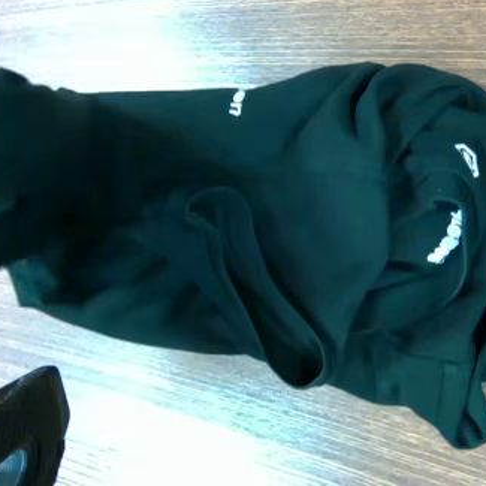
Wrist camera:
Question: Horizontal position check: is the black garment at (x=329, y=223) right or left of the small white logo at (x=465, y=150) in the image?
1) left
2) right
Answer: 1) left

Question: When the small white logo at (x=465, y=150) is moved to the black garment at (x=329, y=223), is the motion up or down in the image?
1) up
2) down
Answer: 2) down

